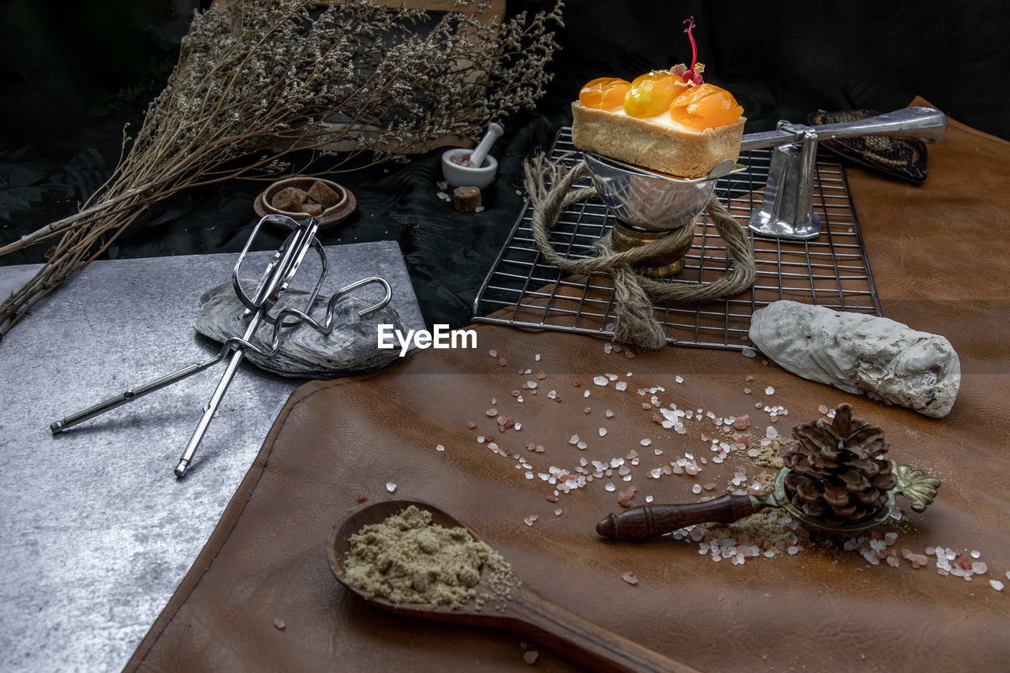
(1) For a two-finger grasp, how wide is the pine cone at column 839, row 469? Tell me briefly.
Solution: Approximately 4.8 cm.
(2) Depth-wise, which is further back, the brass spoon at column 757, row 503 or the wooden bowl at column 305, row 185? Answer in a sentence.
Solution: The wooden bowl is more distant.
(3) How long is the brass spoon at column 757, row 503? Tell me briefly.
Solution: About 15.9 cm.
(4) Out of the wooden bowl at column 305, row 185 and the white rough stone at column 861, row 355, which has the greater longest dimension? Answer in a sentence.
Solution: It's the white rough stone.
